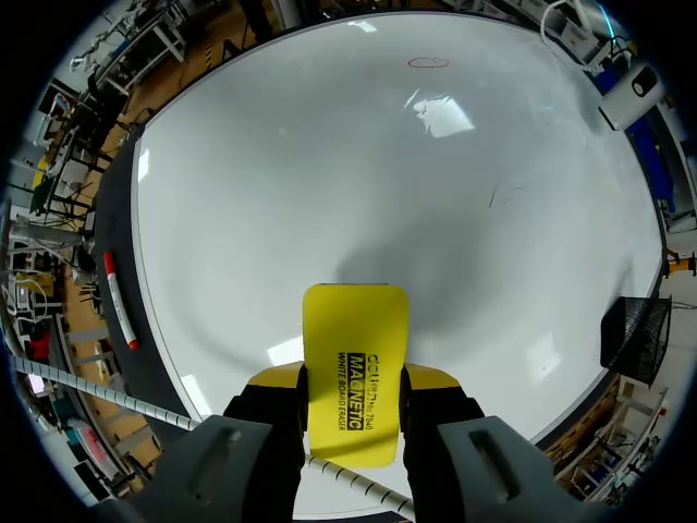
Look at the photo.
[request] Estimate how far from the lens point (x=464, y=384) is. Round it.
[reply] 15 cm
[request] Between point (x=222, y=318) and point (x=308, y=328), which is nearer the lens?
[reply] point (x=308, y=328)
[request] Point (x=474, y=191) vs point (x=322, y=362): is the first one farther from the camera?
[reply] yes
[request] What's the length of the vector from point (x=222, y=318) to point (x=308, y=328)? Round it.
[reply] 11 cm
